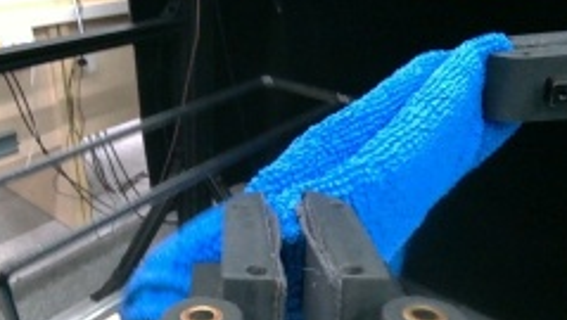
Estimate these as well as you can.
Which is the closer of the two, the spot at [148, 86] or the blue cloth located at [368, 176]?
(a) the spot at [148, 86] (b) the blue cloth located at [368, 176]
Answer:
(b)
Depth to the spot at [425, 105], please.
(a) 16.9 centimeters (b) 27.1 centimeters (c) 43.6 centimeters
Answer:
(a)
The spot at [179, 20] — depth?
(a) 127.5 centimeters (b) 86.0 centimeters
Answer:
(a)
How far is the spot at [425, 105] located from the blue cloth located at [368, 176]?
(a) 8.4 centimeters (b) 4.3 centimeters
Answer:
(b)
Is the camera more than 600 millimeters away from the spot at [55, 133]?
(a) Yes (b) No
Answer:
(a)
